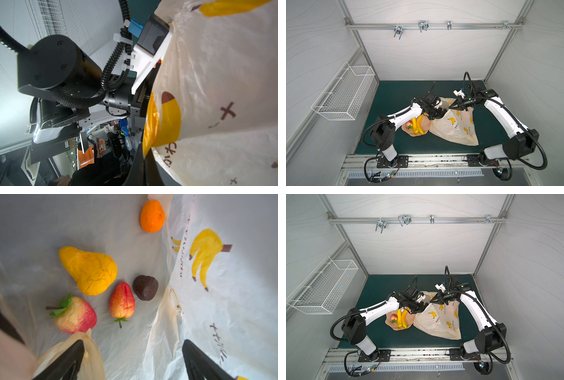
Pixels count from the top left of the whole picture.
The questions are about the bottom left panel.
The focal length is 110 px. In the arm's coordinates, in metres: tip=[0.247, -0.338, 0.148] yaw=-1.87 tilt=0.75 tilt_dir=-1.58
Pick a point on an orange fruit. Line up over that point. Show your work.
Orange fruit: at (152, 215)
Going straight down, the gripper lands at: (88, 308)
Gap right in the image ≈ 0.143 m
Gap up in the image ≈ 0.149 m
Image right, in the arm's axes = (cos(yaw), sin(yaw)) = (cos(-1.87), sin(-1.87)) = (-0.295, -0.956)
Image up, in the arm's axes = (-sin(yaw), cos(yaw)) = (0.956, -0.295)
Move = gap right × image right + gap up × image up = 0.143 × (-0.295, -0.956) + 0.149 × (0.956, -0.295) = (0.100, -0.181) m
Goal = tip + move = (0.247, -0.338) + (0.100, -0.181) = (0.347, -0.519) m
Distance to move = √(0.100² + (-0.181)²) = 0.207 m
Lined up before the move (within 0.02 m)? 0.207 ≥ 0.02, so no
